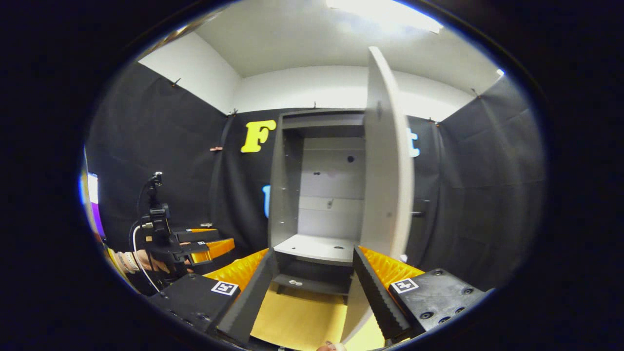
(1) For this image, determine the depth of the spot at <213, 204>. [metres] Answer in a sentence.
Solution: The distance between the lens and the spot at <213, 204> is 1.011 m.
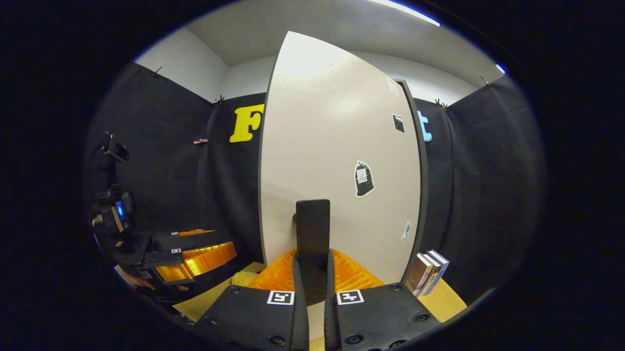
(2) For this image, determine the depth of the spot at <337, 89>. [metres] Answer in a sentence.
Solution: The distance between the lens and the spot at <337, 89> is 0.200 m.
